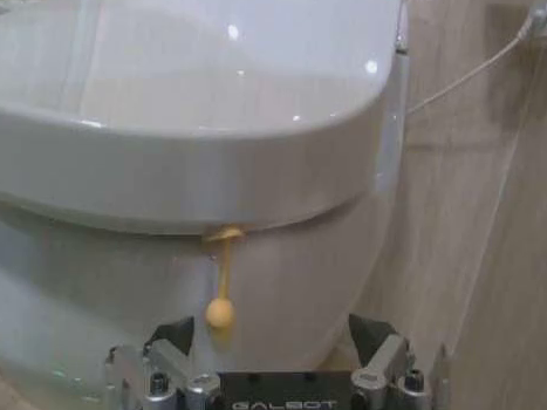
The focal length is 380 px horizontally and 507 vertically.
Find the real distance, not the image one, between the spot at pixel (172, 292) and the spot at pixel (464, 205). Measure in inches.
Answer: Measured point to point, the spot at pixel (172, 292) and the spot at pixel (464, 205) are 27.3 in apart.
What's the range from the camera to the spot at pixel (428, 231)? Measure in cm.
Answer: The range from the camera to the spot at pixel (428, 231) is 77.0 cm.
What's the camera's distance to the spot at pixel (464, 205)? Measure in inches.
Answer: The spot at pixel (464, 205) has a depth from the camera of 29.5 in.
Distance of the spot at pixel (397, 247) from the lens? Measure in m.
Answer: From the viewpoint of this photo, the spot at pixel (397, 247) is 0.789 m away.
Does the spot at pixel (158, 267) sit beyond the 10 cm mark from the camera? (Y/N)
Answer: Y
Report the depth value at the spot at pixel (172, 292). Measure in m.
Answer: The spot at pixel (172, 292) sits 0.203 m from the camera.
